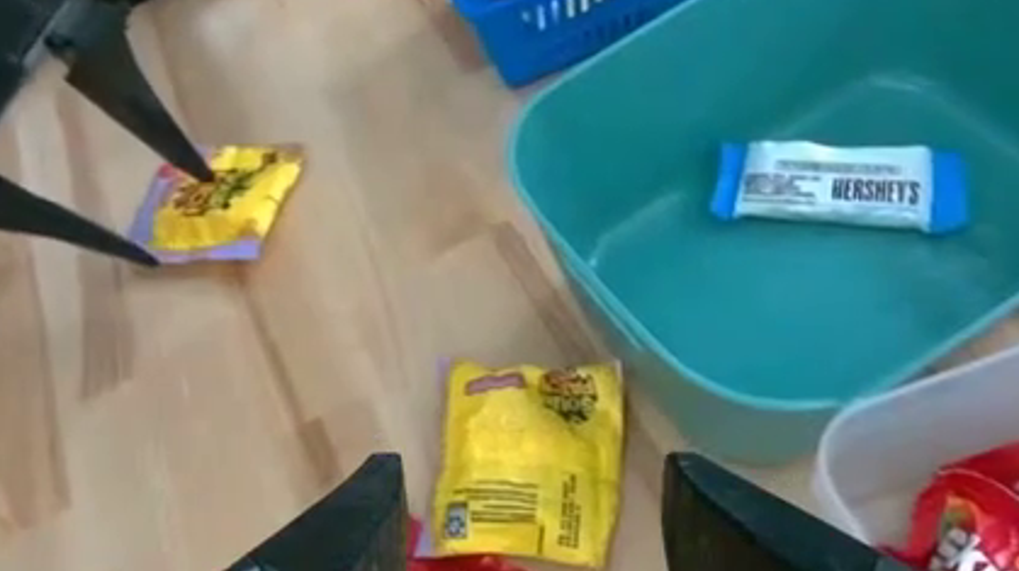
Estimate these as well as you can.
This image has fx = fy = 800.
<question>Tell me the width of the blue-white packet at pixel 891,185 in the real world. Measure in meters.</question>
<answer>0.029</answer>
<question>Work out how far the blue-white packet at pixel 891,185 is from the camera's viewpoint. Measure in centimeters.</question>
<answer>29.4</answer>
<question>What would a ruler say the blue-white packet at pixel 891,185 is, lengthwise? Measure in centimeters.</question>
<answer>8.9</answer>
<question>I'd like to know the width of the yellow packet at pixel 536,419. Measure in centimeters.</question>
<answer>6.3</answer>
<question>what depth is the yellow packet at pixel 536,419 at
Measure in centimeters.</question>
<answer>28.0</answer>
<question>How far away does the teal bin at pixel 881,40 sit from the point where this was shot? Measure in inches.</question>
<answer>12.6</answer>
